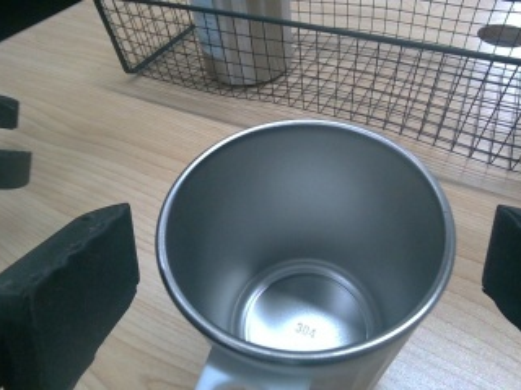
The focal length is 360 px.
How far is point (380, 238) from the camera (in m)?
0.144
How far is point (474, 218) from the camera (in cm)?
21.7
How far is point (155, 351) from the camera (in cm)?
18.2
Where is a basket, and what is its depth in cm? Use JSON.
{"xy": [385, 78], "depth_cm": 32.0}
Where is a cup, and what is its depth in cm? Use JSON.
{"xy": [305, 236], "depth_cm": 16.5}
